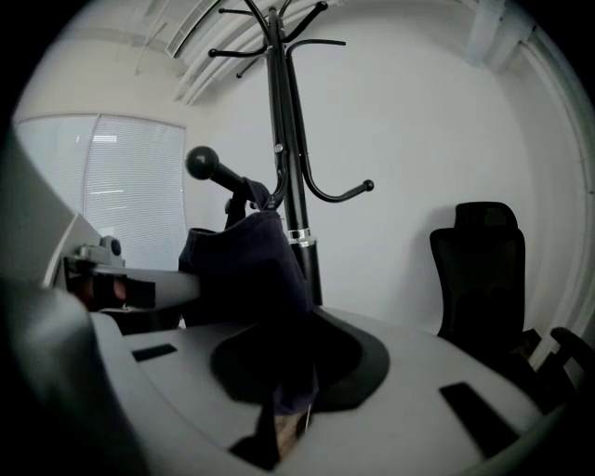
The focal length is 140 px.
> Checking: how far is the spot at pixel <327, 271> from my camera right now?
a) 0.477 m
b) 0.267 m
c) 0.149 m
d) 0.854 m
d)
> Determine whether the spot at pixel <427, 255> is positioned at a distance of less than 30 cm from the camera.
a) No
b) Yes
a)
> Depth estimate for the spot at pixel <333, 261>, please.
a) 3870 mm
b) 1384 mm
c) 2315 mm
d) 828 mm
d)
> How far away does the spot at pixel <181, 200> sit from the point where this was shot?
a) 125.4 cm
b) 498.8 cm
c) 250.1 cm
a)
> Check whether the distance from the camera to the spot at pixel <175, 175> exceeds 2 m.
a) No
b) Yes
a)
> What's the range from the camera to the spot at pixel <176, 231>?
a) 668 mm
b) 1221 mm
b)
